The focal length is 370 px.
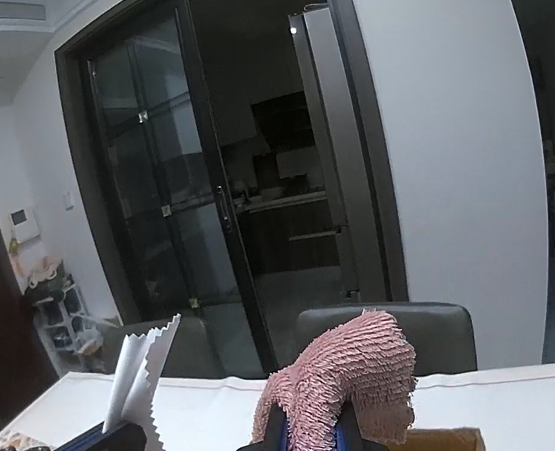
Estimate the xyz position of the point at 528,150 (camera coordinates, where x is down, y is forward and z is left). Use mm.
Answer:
(-326, 1109, -873)

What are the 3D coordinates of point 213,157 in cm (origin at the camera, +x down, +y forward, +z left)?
(-31.3, 165.3, 28.8)

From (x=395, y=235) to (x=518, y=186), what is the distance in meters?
0.512

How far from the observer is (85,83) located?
181.6cm

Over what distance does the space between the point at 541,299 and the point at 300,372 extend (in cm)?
150.4

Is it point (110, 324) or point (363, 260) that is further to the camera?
point (110, 324)

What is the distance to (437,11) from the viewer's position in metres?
1.111

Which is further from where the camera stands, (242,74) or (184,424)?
(242,74)

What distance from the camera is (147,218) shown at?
6.238 ft

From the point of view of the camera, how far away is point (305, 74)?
1593 millimetres

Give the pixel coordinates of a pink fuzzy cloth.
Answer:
[341,371]

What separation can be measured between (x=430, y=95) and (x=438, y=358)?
970mm

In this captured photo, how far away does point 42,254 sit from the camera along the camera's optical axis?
82.35 inches

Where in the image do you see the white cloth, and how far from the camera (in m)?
(138, 371), 0.151 m

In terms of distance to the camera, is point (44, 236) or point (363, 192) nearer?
point (363, 192)

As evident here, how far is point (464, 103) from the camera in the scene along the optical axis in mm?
1163

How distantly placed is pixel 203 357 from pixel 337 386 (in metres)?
0.764

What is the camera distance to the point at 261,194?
12.887 ft

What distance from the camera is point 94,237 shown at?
6.208 ft
